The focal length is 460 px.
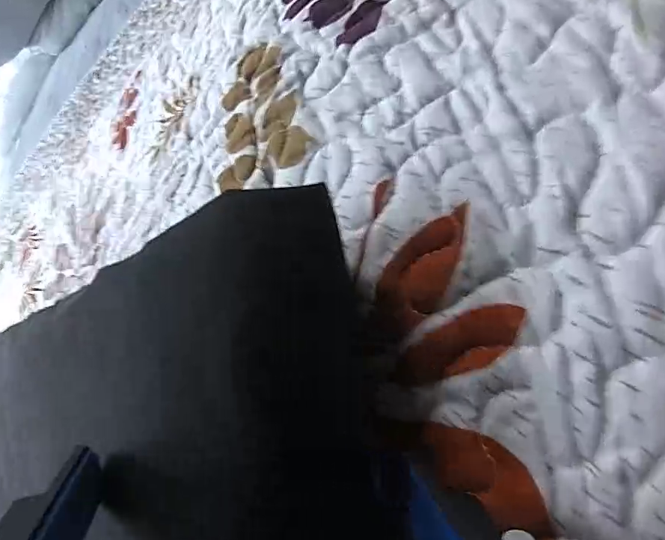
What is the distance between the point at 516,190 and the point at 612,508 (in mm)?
80

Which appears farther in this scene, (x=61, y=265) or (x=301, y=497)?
(x=61, y=265)

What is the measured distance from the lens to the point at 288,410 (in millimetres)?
100

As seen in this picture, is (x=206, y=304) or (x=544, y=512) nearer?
(x=544, y=512)

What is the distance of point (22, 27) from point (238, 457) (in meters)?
0.992

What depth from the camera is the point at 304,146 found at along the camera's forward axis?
177mm

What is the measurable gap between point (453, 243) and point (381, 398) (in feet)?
0.154

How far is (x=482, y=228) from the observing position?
4.65 inches

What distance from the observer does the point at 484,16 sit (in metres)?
0.134

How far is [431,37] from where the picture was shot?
14.8 centimetres

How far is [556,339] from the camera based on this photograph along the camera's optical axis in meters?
0.097

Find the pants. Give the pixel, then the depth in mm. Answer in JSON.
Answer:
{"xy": [214, 387], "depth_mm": 102}

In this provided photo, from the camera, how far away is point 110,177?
0.375 metres

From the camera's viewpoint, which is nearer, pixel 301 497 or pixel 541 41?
pixel 301 497

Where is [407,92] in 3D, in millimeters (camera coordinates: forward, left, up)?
(150, -28, 61)

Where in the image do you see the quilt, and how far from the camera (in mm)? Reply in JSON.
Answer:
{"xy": [580, 193], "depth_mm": 101}

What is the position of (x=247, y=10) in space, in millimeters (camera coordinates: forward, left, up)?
(254, 45, 166)

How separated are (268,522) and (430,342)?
6.2cm

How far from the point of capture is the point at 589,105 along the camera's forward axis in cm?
10.3
